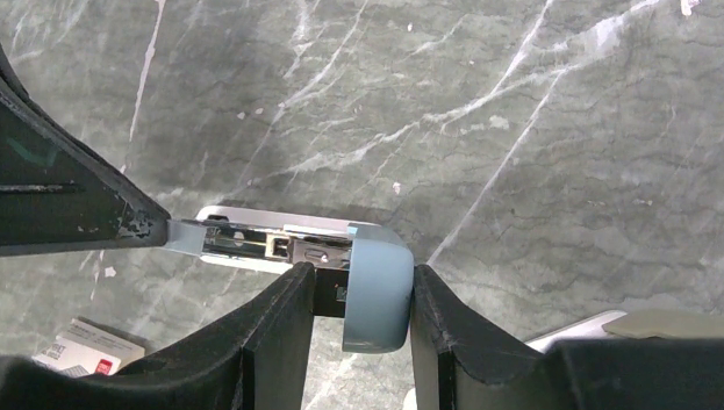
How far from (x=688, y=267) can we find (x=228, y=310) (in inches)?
8.44

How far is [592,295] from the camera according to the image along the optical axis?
0.673 feet

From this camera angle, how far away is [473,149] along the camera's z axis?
0.736 feet

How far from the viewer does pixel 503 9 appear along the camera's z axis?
22.2 centimetres

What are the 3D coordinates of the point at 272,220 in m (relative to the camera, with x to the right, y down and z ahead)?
(-0.045, 0.008, 0.254)

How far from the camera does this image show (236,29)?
10.65 inches

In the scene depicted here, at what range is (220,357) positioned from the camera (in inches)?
3.10

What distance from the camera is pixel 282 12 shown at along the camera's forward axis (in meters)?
0.261

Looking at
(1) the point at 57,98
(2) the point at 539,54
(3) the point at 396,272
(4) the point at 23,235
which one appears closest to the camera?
(3) the point at 396,272

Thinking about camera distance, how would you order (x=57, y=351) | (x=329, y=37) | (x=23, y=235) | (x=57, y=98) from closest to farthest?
(x=23, y=235) < (x=329, y=37) < (x=57, y=351) < (x=57, y=98)

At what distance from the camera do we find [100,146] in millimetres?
300

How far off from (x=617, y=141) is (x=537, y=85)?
0.041 meters

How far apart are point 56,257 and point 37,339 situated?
0.174 ft

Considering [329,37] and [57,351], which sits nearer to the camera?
[329,37]

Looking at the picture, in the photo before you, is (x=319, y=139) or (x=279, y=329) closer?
(x=279, y=329)

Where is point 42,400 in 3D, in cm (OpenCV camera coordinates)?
(-2.3, 1.4, 3.6)

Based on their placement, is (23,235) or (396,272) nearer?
(396,272)

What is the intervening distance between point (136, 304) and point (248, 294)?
0.073 meters

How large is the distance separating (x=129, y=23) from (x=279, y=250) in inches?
7.18

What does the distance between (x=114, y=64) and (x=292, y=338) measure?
254 mm

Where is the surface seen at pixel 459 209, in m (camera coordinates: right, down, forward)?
(0.044, 0.002, 0.226)

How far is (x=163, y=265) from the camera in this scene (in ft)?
0.924

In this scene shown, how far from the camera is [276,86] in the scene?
0.856 feet
